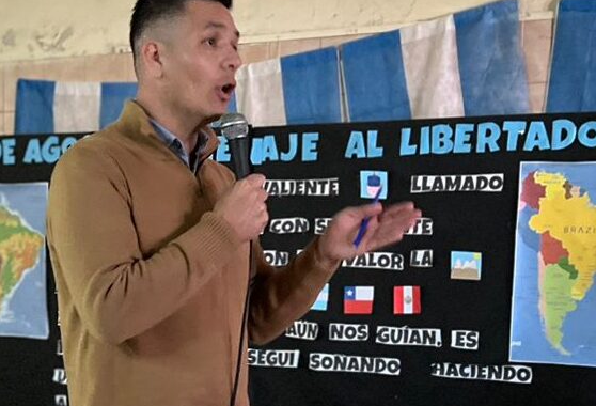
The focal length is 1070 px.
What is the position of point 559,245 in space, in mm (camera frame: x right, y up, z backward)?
(797, -131, -3270)

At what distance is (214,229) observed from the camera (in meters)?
1.76

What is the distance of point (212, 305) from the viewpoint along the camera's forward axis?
1.91 meters

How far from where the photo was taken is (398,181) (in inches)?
139

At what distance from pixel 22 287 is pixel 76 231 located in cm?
248

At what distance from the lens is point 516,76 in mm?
3435

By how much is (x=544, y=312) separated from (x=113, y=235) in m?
1.85

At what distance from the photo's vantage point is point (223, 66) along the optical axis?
6.42 ft

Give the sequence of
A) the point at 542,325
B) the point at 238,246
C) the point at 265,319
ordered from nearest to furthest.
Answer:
the point at 238,246, the point at 265,319, the point at 542,325

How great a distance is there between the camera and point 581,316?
3.21 m

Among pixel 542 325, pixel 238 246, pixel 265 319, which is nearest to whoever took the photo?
pixel 238 246

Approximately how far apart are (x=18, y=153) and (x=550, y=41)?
6.77 ft

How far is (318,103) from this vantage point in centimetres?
376

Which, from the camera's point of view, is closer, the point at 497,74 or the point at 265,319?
the point at 265,319

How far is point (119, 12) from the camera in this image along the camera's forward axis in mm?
4155

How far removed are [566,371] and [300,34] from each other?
1.49 meters

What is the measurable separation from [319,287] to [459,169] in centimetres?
139

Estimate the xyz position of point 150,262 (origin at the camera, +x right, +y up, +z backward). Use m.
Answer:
(-0.24, -0.10, -1.72)

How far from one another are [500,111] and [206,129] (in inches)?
64.6

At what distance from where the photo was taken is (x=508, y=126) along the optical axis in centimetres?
337

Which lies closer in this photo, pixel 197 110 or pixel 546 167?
pixel 197 110

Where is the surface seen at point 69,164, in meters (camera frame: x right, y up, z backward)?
(-0.39, 0.07, -1.84)

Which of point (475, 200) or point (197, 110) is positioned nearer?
point (197, 110)
